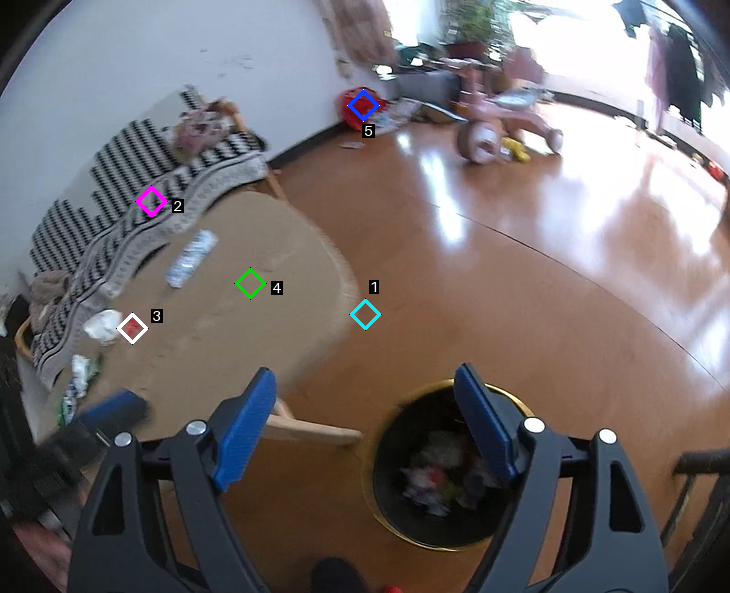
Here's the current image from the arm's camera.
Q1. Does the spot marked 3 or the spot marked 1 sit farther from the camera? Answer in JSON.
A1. {"result": "spot marked 1"}

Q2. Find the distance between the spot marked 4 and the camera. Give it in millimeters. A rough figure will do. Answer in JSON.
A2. {"result_mm": 338}

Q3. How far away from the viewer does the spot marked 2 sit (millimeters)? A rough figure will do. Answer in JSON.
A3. {"result_mm": 862}

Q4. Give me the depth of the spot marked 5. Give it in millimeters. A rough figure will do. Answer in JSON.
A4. {"result_mm": 1781}

